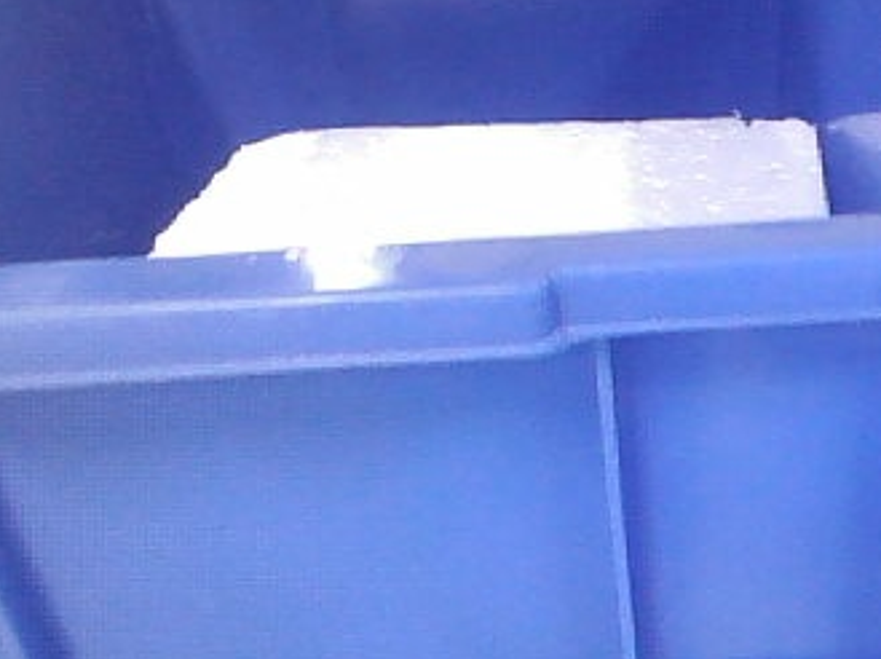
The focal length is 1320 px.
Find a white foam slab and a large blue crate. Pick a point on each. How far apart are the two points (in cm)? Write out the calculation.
White foam slab: at (504, 188), depth ~ 50.9 cm
Large blue crate: at (480, 411), depth ~ 26.4 cm
Difference in the image plane ~ 10.2 cm
Depth difference = 50.9 - 26.4 = 24.5 cm
Straight-line distance = sqrt(difference in the image plane**2 + depth difference**2) = sqrt(10.2**2 + 24.5**2) = 26.5 cm
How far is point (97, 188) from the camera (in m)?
0.534
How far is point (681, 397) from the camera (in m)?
0.267
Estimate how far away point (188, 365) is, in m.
0.234
